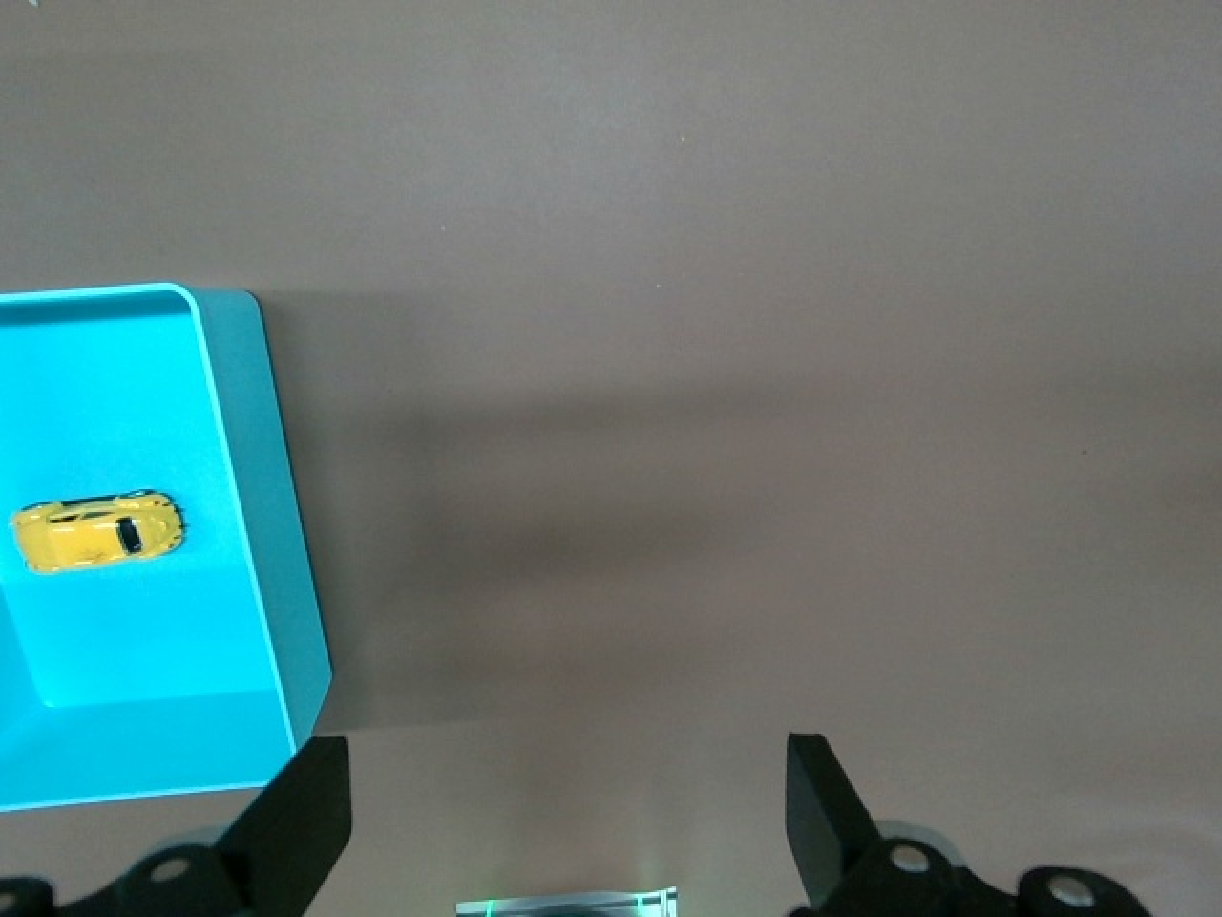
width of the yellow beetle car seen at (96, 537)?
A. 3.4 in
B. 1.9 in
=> B
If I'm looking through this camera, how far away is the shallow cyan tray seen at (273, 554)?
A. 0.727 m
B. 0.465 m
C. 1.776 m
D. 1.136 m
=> B
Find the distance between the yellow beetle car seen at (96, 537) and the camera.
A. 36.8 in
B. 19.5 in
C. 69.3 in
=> B
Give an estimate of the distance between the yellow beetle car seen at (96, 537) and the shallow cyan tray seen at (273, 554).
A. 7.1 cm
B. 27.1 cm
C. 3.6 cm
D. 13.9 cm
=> D
